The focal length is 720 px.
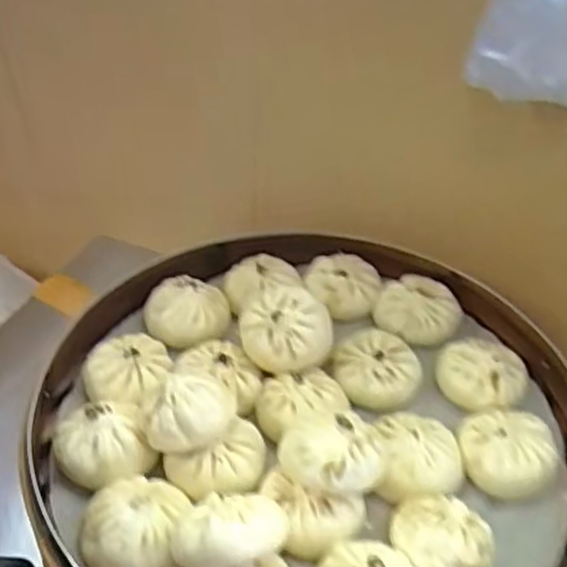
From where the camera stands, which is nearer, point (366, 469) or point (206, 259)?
point (366, 469)

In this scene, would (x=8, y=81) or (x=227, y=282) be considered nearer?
(x=227, y=282)

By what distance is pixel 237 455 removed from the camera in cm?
61.8

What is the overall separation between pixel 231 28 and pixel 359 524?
1.448ft

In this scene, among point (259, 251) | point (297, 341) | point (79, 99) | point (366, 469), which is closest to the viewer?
point (366, 469)

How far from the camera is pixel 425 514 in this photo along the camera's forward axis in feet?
1.90

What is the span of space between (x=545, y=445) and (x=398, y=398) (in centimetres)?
13.5

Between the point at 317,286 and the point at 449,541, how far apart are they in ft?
1.05

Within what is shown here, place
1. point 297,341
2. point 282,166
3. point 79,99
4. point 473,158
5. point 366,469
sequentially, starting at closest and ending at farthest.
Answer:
1. point 366,469
2. point 297,341
3. point 473,158
4. point 79,99
5. point 282,166

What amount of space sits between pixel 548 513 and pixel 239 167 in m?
0.66

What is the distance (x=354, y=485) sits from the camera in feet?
1.88

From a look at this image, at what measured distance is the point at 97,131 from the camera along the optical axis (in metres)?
1.01

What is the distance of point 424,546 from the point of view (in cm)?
55.7

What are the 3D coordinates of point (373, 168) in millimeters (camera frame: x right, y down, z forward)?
(100, -127, 809)

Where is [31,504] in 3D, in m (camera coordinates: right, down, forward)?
(-0.198, 0.173, 0.559)

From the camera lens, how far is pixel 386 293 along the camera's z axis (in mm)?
788

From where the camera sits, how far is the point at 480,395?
697 mm

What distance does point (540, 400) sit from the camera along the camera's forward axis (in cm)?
70.6

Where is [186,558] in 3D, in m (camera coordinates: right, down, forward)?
(-0.070, 0.199, 0.520)

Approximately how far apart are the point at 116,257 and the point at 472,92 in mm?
697

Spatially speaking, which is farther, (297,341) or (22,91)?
(22,91)

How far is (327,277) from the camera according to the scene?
31.23 inches

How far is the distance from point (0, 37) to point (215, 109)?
29.0 cm
